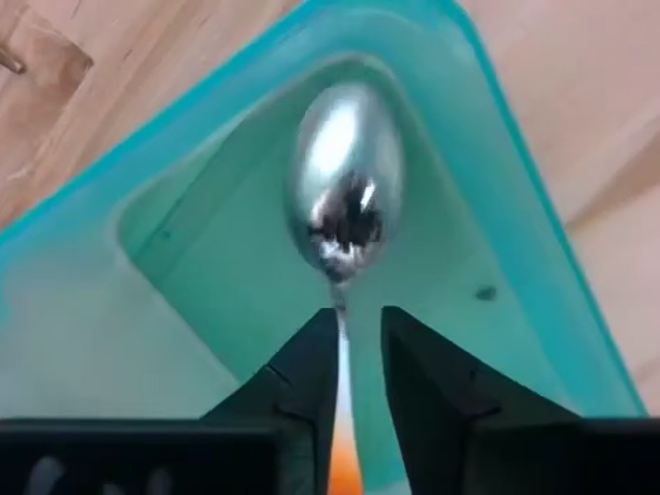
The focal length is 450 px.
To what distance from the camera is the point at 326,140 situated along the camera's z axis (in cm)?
12.1

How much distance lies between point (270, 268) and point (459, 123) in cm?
7.9

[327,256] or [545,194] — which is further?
[545,194]

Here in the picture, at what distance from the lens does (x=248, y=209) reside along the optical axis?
149mm

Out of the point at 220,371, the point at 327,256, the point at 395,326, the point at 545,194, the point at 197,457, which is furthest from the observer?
the point at 220,371

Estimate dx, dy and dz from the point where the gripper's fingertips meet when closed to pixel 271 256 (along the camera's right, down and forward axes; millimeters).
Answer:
(-29, -17, 46)

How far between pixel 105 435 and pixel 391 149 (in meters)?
0.106

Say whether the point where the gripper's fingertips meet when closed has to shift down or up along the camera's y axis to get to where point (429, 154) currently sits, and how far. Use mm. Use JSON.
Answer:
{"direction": "up", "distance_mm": 49}

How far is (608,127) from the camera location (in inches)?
5.43

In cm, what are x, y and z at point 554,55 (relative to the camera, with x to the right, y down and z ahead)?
(6.5, -5.6, 13.0)

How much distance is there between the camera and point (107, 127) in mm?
138

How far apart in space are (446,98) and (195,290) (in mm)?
107

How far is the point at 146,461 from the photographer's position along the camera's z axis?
0.113ft

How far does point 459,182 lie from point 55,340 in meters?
0.161

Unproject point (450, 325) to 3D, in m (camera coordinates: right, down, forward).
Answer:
(0.045, 0.029, 0.167)

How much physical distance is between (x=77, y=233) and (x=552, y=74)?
161mm

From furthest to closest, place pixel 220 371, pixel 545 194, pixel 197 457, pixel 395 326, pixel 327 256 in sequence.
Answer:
pixel 220 371
pixel 545 194
pixel 327 256
pixel 395 326
pixel 197 457

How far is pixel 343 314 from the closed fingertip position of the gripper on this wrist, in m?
0.055

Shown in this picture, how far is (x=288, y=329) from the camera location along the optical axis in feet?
0.550

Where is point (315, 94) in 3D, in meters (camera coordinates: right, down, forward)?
(-0.004, -0.046, 0.134)

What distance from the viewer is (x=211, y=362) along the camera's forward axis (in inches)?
6.83

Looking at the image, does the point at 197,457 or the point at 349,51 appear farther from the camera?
the point at 349,51

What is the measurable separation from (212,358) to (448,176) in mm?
111

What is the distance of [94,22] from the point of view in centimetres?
12.6

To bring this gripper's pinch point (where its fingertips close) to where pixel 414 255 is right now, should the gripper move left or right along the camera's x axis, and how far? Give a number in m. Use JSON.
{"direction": "right", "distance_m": 0.021}

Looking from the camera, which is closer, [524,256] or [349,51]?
[349,51]

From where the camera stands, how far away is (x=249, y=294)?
16.2 cm
